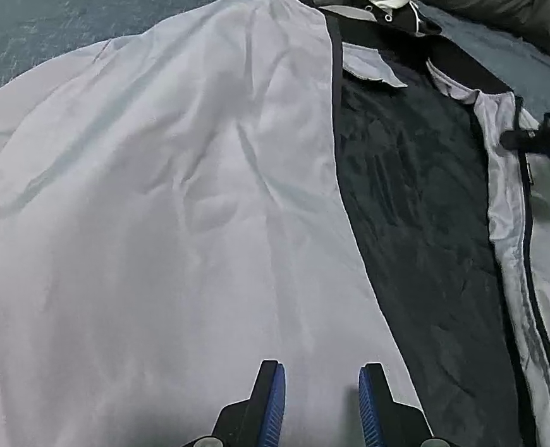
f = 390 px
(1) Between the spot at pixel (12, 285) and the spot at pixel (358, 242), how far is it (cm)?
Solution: 16.5 centimeters
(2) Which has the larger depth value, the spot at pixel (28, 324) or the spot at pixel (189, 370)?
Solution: the spot at pixel (189, 370)
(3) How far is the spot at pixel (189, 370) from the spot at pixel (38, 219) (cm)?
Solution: 7.3 centimeters
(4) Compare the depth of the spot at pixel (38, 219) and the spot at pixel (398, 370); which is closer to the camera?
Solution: the spot at pixel (38, 219)
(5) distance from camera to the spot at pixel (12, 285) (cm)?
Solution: 10.0 centimeters
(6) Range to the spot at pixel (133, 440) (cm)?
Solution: 10.0 centimeters
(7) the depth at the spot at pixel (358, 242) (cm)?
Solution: 20.5 centimeters
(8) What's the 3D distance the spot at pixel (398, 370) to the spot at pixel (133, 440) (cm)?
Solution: 11.0 centimeters
